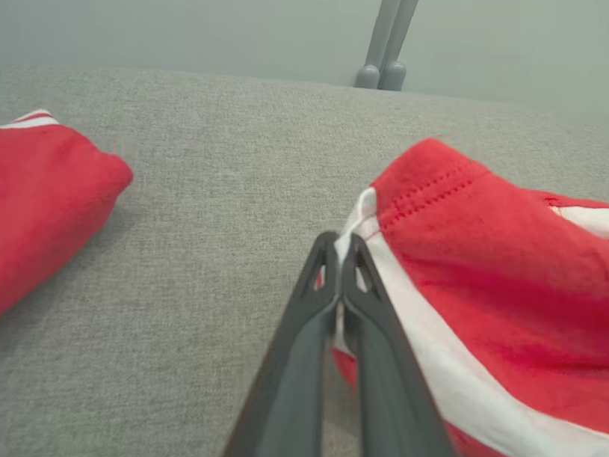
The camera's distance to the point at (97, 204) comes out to 14 cm.
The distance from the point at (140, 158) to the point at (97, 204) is 6 cm.
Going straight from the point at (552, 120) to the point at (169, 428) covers 39 cm.
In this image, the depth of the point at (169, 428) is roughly 12 cm.
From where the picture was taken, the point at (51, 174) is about 14 cm away.
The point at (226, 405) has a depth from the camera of 13 cm.
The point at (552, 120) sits 33 cm from the camera.
